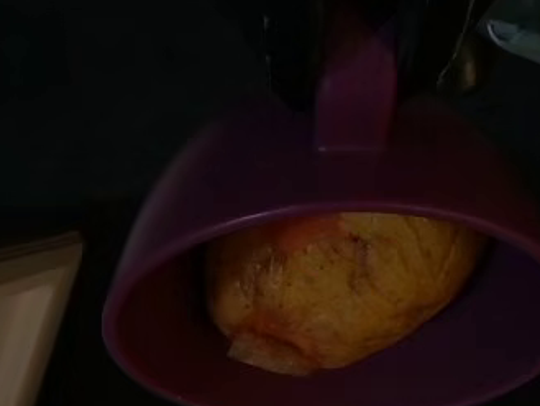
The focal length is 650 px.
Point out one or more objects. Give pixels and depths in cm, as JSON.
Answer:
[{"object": "purple bowl", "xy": [342, 314], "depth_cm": 13.7}]

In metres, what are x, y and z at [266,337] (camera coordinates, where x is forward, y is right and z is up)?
(0.143, -0.001, -0.029)

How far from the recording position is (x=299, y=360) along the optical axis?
146mm

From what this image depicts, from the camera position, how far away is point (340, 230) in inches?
5.06

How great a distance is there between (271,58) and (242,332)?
0.078m

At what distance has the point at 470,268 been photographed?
0.446 feet

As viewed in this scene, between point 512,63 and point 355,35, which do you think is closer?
point 355,35

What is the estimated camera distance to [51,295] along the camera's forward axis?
66.2cm

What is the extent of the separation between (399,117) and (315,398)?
0.087 meters

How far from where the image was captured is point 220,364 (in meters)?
0.163

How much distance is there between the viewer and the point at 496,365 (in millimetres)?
150

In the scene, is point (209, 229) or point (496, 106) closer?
point (209, 229)

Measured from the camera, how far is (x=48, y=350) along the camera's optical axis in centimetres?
68.8

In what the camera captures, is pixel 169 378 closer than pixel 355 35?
No

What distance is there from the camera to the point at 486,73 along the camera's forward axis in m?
0.616

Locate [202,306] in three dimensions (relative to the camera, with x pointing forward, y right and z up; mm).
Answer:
(164, -17, -25)

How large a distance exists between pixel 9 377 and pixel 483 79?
53.5 cm
